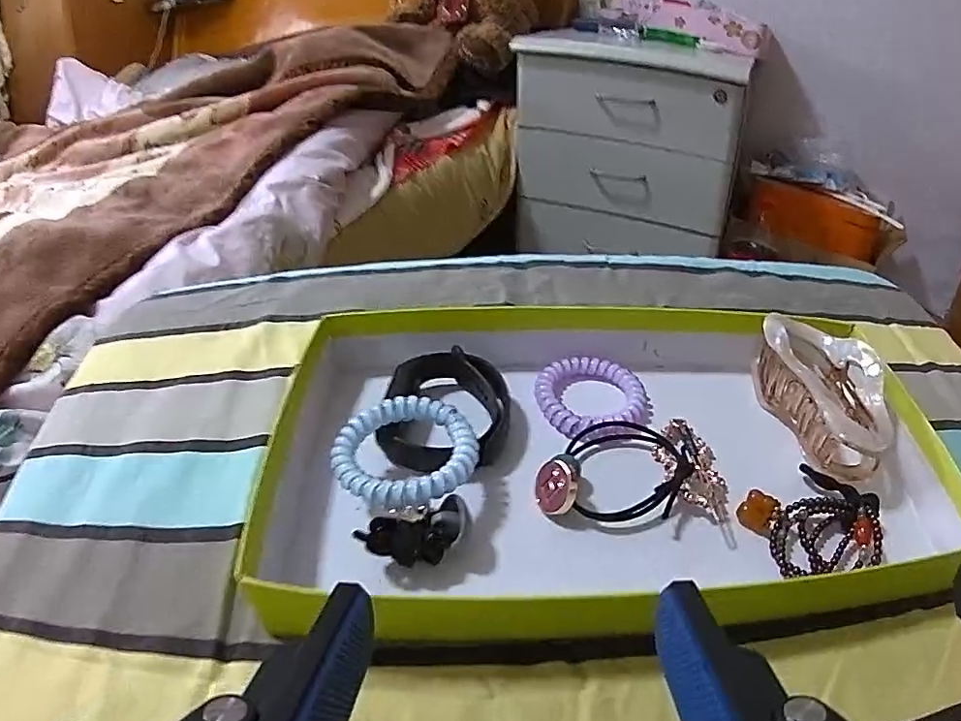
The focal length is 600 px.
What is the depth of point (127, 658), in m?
0.173
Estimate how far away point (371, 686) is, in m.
0.176
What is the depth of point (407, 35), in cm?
96.2
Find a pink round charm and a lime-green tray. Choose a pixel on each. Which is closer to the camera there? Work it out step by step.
Pink round charm: pixel (560, 475), depth: about 22.1 cm
Lime-green tray: pixel (452, 619), depth: about 17.3 cm
Comparison: 17.3 < 22.1
Answer: lime-green tray
